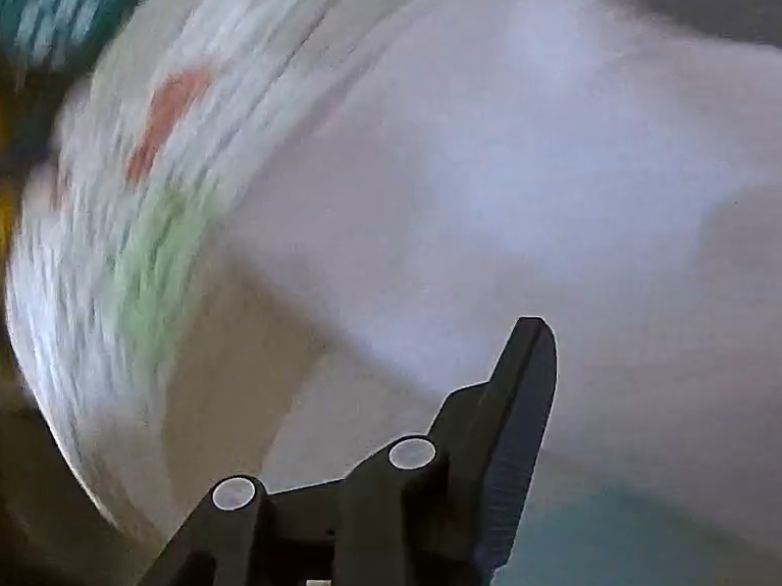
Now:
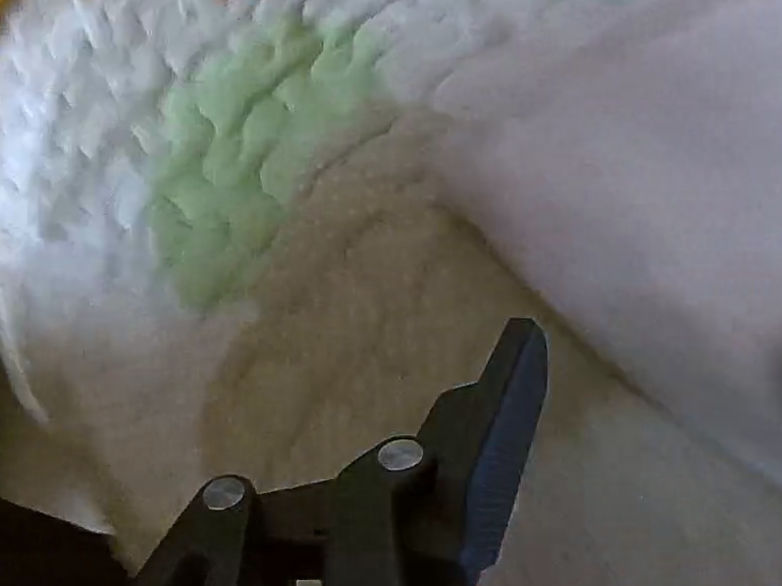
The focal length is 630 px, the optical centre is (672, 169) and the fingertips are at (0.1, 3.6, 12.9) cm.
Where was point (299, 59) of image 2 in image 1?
[173, 212]
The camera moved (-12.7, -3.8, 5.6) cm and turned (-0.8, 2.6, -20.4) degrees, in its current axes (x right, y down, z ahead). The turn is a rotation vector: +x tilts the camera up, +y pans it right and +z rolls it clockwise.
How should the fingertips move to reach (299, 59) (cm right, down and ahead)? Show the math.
In image 1: (173, 212)
Lens distortion: too large to triangulate
Estimated depth ≈ 17.4 cm
Right of the camera ≈ -11.9 cm
Down from the camera ≈ -3.5 cm
From the fingertips = (right, down, depth) - fingertips = (-11.9, -3.5, 17.4) - (0.1, 3.6, 12.9) = (-12.0, -7.1, 4.5) cm
Between the fingers? no
